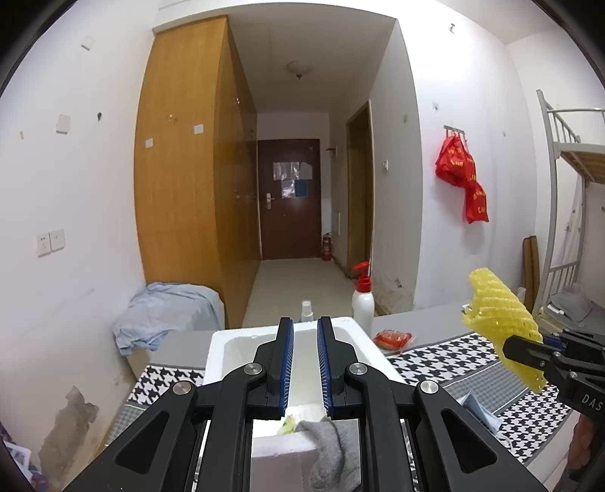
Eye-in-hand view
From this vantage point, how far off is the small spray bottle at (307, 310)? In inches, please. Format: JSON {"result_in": 17}
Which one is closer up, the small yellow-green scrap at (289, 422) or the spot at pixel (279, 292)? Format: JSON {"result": "small yellow-green scrap at (289, 422)"}
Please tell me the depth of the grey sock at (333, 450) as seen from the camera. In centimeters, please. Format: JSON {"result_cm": 11}
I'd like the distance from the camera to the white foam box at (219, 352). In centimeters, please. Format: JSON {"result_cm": 23}
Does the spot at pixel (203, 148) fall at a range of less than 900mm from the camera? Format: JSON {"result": false}
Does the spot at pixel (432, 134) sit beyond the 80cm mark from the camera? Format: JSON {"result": true}
